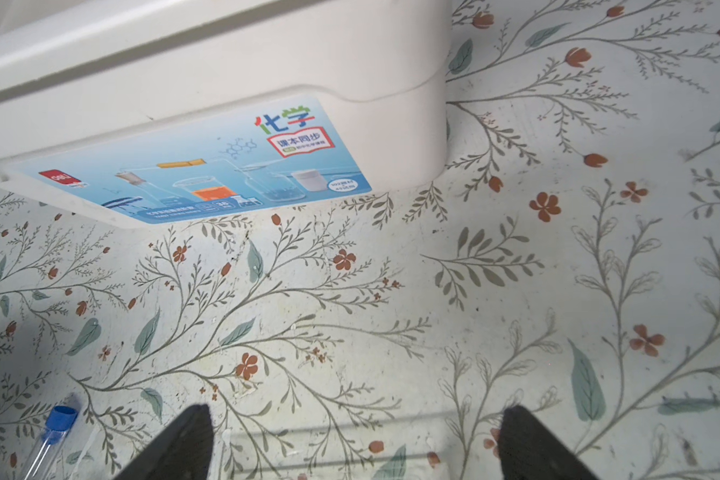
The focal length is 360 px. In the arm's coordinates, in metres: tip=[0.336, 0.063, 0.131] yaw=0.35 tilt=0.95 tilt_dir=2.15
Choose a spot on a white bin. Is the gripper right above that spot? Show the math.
White bin: pixel (294, 27)
Going straight down, the gripper lands at: (415, 413)
Offset right in the picture ≈ -0.009 m
Offset up in the picture ≈ 0.106 m
Picture right, in the arm's axes = (cos(yaw), sin(yaw)) = (cos(0.35), sin(0.35)) = (0.939, 0.343)
Picture up, in the arm's axes = (-sin(yaw), cos(yaw)) = (-0.343, 0.939)
Move = offset right × picture right + offset up × picture up = -0.009 × (0.939, 0.343) + 0.106 × (-0.343, 0.939) = (-0.045, 0.096) m
New position = tip + move = (0.336, 0.063) + (-0.045, 0.096) = (0.291, 0.159) m
Distance to move = √((-0.045)² + 0.096²) = 0.106 m
Lined up (within 0.02 m)? 0.106 ≥ 0.02, so no
